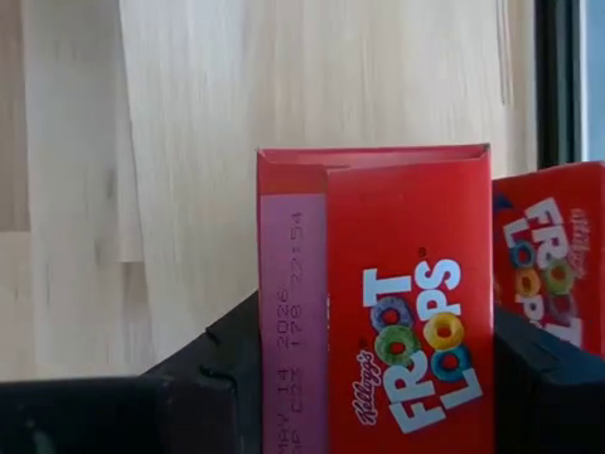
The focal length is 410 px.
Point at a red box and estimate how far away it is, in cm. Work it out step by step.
Pixel: (374, 220)
Endpoints: (260, 302), (491, 298)
Size in the image = √((491 − 260)² + (302 − 298)²) = 231 px
Real size ≈ 4.1 cm
Distance = focal length × real size / size in the image = 410 × 4.1 / 231 = 7.3 cm
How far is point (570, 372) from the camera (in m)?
0.06
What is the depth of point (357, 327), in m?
0.07
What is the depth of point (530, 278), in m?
0.13
